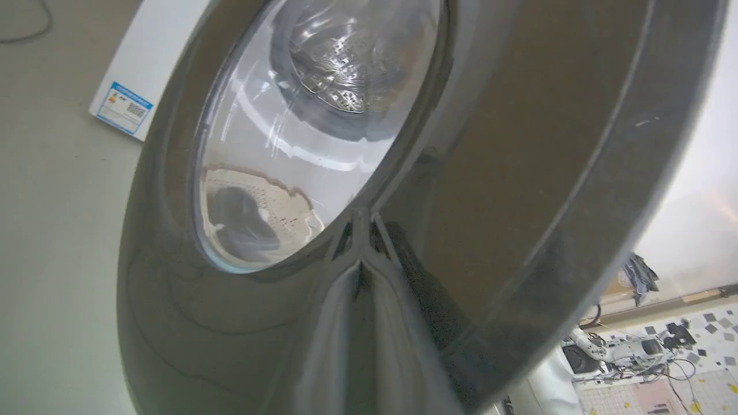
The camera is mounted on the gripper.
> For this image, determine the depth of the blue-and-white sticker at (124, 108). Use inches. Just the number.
20.6
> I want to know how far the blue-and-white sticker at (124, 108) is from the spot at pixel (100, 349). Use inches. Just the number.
16.6
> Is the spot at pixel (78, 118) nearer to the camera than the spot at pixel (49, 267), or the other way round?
spot at pixel (49, 267)
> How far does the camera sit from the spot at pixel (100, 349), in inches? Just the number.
16.3
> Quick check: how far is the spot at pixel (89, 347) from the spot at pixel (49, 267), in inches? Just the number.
5.3
